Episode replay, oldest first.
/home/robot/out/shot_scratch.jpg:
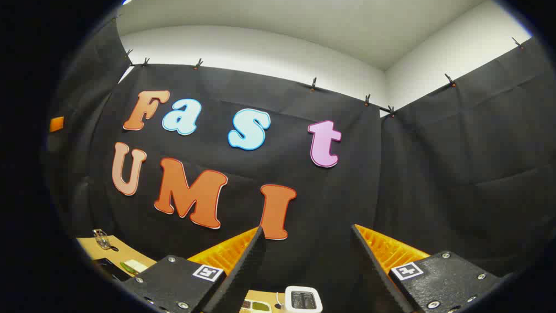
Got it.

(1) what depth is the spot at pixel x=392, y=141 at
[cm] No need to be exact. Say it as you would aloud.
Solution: ninety-four centimetres
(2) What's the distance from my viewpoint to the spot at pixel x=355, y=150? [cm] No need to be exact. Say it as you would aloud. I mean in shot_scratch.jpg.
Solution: ninety-four centimetres
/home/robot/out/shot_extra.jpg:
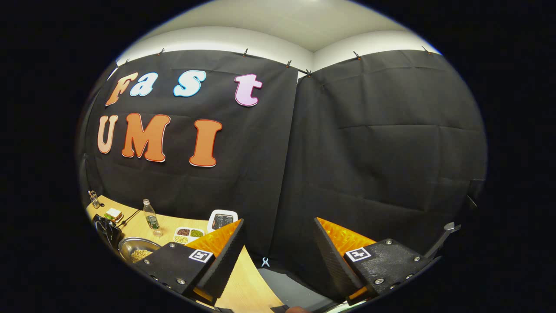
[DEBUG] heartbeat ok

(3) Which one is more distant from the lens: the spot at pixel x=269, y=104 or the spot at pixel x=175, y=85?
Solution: the spot at pixel x=269, y=104
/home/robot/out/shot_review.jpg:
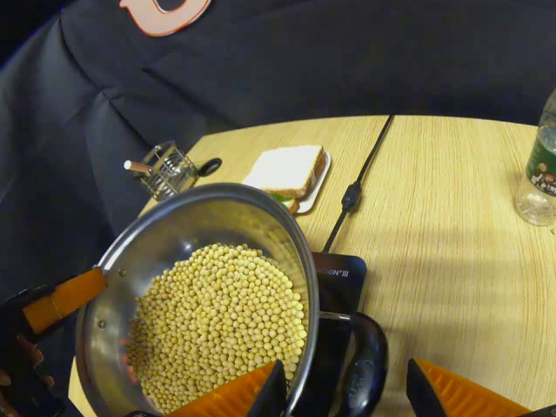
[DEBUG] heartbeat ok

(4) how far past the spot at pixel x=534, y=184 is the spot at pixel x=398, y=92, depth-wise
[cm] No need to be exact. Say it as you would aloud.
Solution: twenty-eight centimetres
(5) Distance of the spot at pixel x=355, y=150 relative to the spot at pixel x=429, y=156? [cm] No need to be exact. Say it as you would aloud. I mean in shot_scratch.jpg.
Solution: forty-three centimetres
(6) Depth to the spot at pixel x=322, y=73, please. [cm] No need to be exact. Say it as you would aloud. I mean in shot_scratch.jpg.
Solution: two hundred five centimetres
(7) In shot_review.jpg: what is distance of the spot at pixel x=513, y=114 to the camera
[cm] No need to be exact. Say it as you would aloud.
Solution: thirty-six centimetres
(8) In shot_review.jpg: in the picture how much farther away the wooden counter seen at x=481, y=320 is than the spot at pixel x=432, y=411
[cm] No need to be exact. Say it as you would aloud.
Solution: ten centimetres
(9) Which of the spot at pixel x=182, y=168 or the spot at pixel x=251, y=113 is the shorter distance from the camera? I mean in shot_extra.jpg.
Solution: the spot at pixel x=182, y=168
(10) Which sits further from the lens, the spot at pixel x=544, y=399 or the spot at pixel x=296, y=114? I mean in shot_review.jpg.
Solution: the spot at pixel x=296, y=114
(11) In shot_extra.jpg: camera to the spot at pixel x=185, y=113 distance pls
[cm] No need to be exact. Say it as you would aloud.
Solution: sixty-three centimetres
